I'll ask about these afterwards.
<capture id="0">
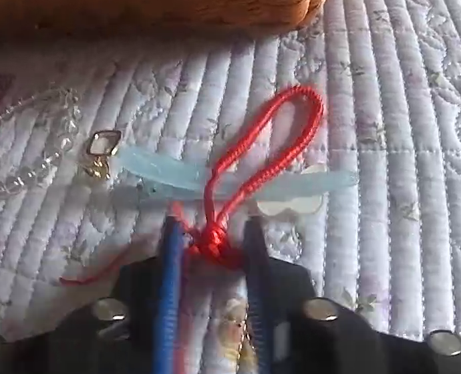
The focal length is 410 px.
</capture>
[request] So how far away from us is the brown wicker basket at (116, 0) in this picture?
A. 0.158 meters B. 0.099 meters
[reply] A.
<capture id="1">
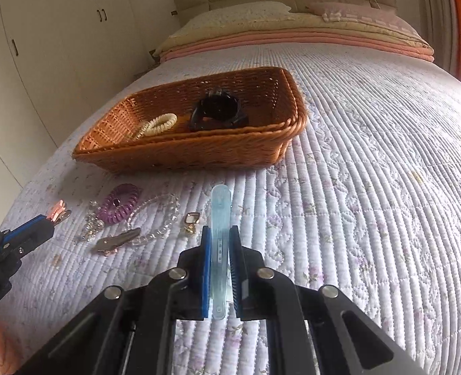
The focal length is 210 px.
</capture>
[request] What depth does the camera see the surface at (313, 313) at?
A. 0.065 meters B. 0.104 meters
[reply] A.
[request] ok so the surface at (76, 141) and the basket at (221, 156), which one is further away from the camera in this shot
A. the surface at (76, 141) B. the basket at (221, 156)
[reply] A.
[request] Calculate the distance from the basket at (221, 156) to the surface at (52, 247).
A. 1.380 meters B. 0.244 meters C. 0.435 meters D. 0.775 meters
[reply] B.
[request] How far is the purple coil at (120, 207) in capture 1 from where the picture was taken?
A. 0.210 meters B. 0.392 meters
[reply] A.
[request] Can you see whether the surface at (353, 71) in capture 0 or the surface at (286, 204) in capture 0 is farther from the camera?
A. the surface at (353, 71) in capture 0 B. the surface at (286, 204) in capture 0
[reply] A.
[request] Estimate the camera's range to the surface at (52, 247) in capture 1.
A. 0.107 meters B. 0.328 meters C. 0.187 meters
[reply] C.
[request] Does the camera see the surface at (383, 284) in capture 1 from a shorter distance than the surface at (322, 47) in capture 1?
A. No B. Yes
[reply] B.
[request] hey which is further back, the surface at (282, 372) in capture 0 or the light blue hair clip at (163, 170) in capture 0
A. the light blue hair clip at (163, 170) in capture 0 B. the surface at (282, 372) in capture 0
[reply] A.
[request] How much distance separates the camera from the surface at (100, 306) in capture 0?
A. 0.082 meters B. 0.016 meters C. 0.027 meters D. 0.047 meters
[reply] A.
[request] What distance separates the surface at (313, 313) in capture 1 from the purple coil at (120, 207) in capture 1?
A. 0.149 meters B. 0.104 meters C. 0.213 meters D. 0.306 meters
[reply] C.
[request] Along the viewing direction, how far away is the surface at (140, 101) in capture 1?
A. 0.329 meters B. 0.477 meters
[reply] A.
